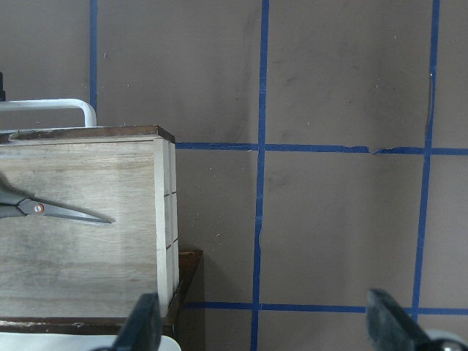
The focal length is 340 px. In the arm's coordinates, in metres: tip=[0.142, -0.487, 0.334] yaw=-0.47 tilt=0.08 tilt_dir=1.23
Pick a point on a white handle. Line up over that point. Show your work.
White handle: pixel (23, 105)
Spot straight below the gripper: (248, 211)
Error right in the image ≈ -0.231 m
Error up in the image ≈ 0.133 m
Image right, in the arm's axes = (cos(yaw), sin(yaw)) = (cos(-0.47), sin(-0.47)) = (0.892, -0.453)
Image up, in the arm's axes = (-sin(yaw), cos(yaw)) = (0.453, 0.892)
Move = error right * image right + error up * image up = -0.231 * (0.892, -0.453) + 0.133 * (0.453, 0.892) = (-0.146, 0.223) m
New position = tip + move = (0.142, -0.487) + (-0.146, 0.223) = (-0.004, -0.264) m
Length of the move = sqrt((-0.146)^2 + 0.223^2) = 0.267 m
Lined up already (within 0.02 m)? 0.267 >= 0.02, so no
